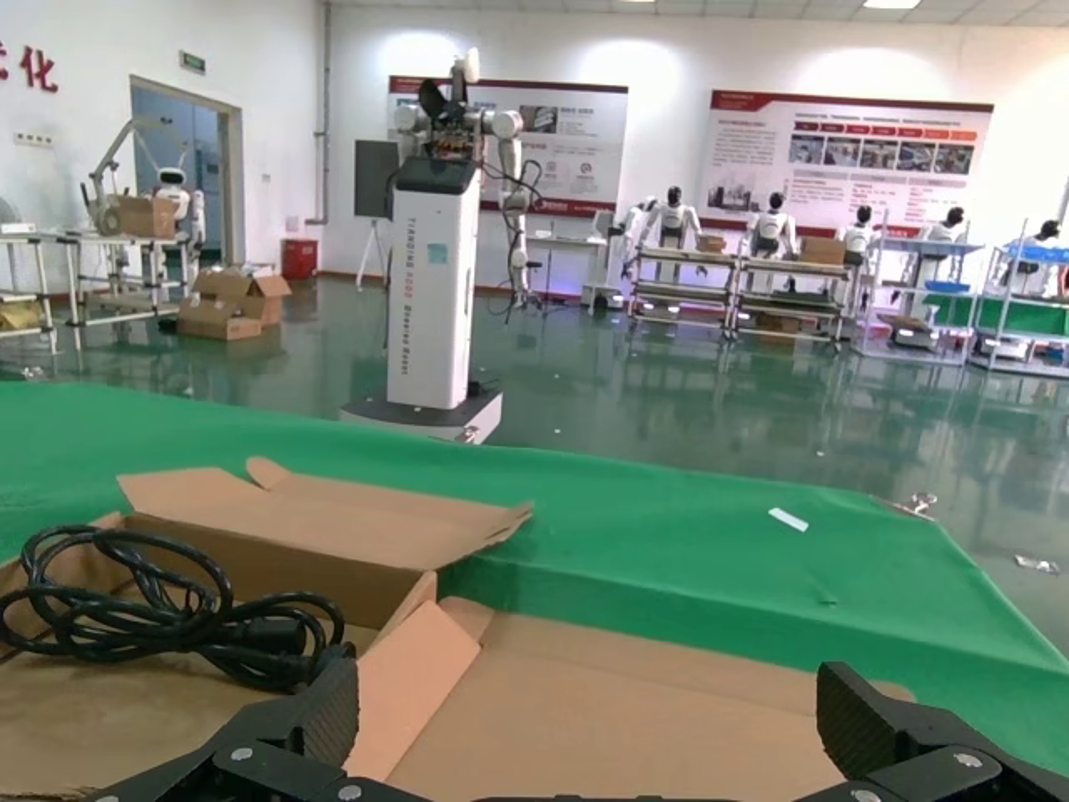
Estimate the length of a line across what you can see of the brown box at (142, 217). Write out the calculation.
Real size ≈ 37.2 cm
Edges: (119, 217), (174, 217)
Apparent size = 174 - 119 = 55 px
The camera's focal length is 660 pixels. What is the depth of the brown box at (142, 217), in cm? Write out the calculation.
Distance from the camera = focal length · real size / apparent size = 660 · 37.2 / 55 = 446.4 cm
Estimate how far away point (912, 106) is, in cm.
576.5
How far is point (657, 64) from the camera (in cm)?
605.5
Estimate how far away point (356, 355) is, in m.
4.513
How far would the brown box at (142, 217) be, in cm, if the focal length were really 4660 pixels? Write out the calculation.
Distance from the camera = focal length · real size / apparent size = 4660 · 37.2 / 55 = 3151.9 cm
